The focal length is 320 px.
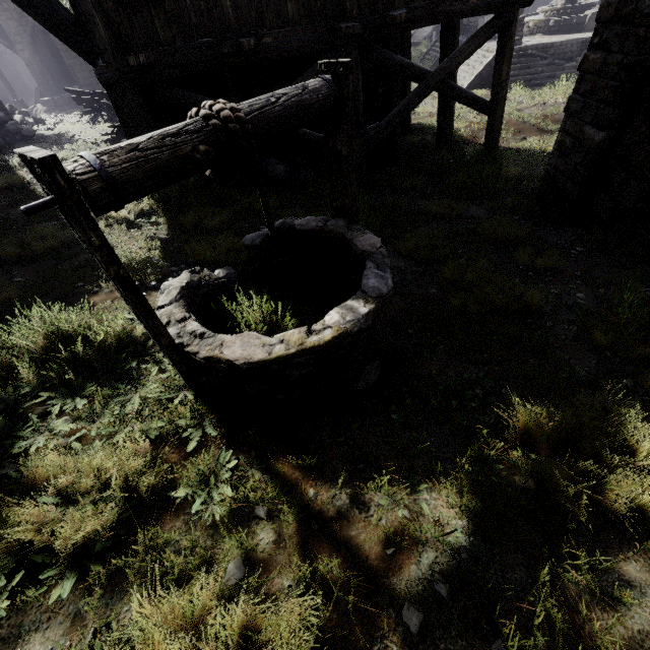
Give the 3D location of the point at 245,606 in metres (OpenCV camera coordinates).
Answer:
(-0.38, 1.34, 1.54)

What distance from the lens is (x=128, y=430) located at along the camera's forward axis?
2.35 m

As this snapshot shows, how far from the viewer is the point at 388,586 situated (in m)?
1.62

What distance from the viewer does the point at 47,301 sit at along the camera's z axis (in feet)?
12.1

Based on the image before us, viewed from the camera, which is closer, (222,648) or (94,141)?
(222,648)

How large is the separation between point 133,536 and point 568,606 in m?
2.24

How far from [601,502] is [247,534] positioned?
2.04m

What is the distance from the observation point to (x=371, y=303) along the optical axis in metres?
2.35

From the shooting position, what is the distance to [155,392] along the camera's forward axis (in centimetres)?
268

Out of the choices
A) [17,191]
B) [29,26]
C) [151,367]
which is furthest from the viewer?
[29,26]

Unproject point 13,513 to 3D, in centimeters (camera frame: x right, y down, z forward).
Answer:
(-164, 99, 171)

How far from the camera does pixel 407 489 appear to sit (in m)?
2.05

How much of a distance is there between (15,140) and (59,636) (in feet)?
53.7

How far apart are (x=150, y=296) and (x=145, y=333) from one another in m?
0.84

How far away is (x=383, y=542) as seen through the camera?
5.85 feet

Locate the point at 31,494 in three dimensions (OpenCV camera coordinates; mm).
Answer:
(-1614, 931, 1790)

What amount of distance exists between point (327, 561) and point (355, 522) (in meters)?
0.25

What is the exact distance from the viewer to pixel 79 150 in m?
10.7

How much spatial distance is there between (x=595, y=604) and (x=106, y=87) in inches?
336

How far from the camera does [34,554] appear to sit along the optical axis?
67.2 inches

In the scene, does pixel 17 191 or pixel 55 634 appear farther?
pixel 17 191

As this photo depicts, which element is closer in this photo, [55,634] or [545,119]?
[55,634]

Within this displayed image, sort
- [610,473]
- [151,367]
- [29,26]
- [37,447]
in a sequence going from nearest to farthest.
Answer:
[610,473]
[37,447]
[151,367]
[29,26]
